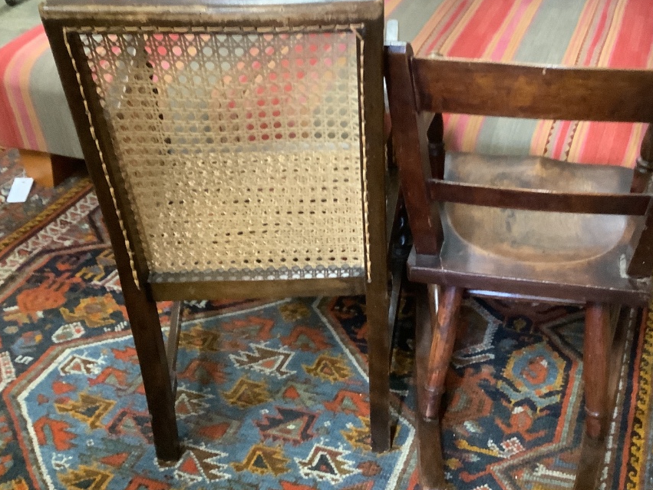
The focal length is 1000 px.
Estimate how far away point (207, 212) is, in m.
1.497
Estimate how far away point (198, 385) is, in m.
1.930
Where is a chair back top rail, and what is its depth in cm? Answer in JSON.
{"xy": [551, 102], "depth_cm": 131.2}
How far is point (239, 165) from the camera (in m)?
1.446
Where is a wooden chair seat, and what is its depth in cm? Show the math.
Location: (533, 233)
Opposite edges: (413, 253), (628, 241)
Size in pixels = √((628 - 413)² + (253 - 241)²) = 215 px
Real size ≈ 35.1 cm
Distance from the camera = focal length · real size / size in pixels = 1000 · 35.1 / 215 = 163.3 cm
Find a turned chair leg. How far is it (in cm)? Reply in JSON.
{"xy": [426, 395], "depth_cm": 175.6}
